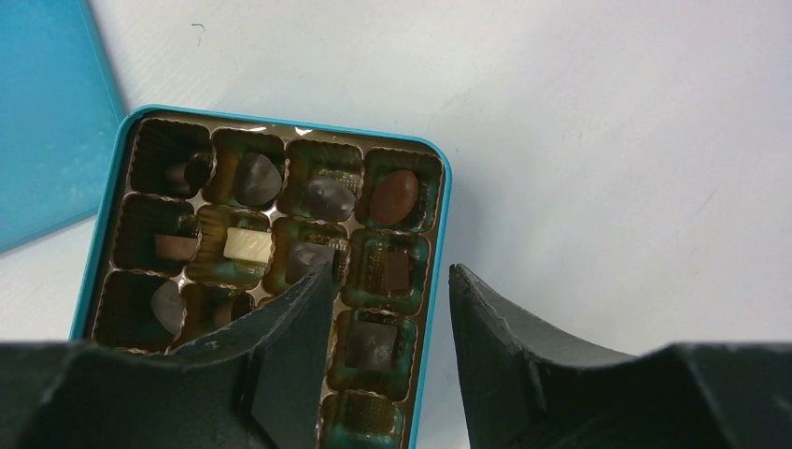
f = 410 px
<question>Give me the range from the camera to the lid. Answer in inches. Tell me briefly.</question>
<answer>Somewhere near 11.1 in.</answer>
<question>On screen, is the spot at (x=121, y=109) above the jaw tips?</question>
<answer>Yes.</answer>
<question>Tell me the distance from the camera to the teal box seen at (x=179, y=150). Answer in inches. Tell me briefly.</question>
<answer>Maybe 9.2 in.</answer>
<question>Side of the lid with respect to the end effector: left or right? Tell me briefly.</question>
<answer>For the lid, it's left.</answer>
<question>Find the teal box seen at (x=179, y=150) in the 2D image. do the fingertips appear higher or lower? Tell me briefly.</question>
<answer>The fingertips are lower in the 2D image.</answer>
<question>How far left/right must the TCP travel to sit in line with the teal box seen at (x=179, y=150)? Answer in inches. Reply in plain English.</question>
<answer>4.9 in left to line up with the teal box seen at (x=179, y=150).</answer>
